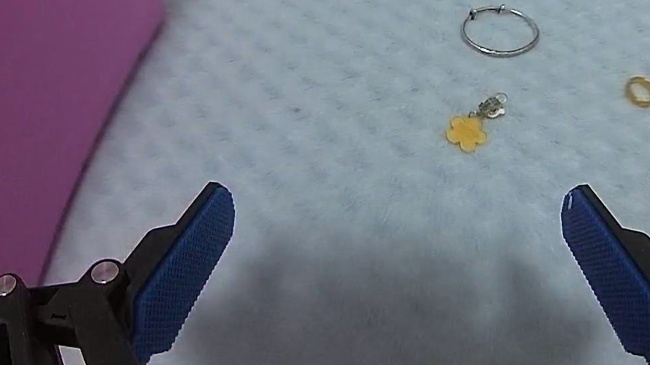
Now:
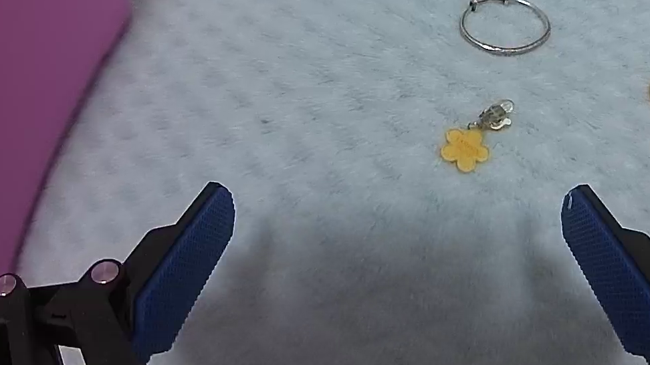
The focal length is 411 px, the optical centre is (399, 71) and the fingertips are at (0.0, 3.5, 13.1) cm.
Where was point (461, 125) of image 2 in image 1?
[463, 113]
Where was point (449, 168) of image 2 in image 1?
[453, 148]
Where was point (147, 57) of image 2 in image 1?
[183, 55]
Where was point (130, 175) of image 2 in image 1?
[172, 158]
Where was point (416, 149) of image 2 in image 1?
[426, 132]
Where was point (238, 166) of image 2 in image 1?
[274, 148]
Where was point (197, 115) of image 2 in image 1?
[234, 105]
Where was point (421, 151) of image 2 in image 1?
[430, 134]
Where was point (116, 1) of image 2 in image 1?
[151, 3]
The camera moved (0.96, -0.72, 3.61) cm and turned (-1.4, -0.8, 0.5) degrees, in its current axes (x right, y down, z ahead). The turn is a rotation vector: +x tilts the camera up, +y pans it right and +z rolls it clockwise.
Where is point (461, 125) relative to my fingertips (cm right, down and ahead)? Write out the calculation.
Same point in image 1: (463, 113)
Lens distortion: small
Without the rotation = (463, 113) rotated by (1.4, 0.8, -0.5) degrees = (469, 102)
Disparity in y = 102 − 125 = -23 px
Pixels from centre = 102 − 71 = 31 px
Depth = (focal length × move down − pixels from centre × move ahead) ÷ disparity = (411 × (-0.72) − 31 × 3.61) ÷ (-23) = (-295.92 − 111.91) ÷ (-23) = -407.83 ÷ (-23) = 17.7 cm
Right of the camera = (x − centre x) × depth ÷ focal length = (461 − 399) × 17.7 ÷ 411 = 2.7 cm
Down from the camera = (y − centre y) × depth ÷ focal length = (125 − 71) × 17.7 ÷ 411 = 2.3 cm
From the fingertips = (right, down, depth) − fingertips = (2.7, 2.3, 17.7) − (0.0, 3.5, 13.1) = (2.7, -1.2, 4.6) cm
Between the fingers? no
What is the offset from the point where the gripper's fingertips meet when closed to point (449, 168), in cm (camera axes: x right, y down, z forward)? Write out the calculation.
Same point in image 1: (453, 148)
Lens distortion: small
Without the rotation = (453, 148) rotated by (1.4, 0.8, -0.5) degrees = (459, 137)
Disparity in y = 137 − 168 = -31 px
Pixels from centre = 137 − 71 = 66 px
Depth = (focal length × move down − pixels from centre × move ahead) ÷ disparity = (411 × (-0.72) − 66 × 3.61) ÷ (-31) = (-295.92 − 238.26) ÷ (-31) = -534.18 ÷ (-31) = 17.2 cm
Right of the camera = (x − centre x) × depth ÷ focal length = (449 − 399) × 17.2 ÷ 411 = 2.1 cm
Down from the camera = (y − centre y) × depth ÷ focal length = (168 − 71) × 17.2 ÷ 411 = 4.1 cm
From the fingertips = (right, down, depth) − fingertips = (2.1, 4.1, 17.2) − (0.0, 3.5, 13.1) = (2.1, 0.6, 4.1) cm
Between the fingers? no
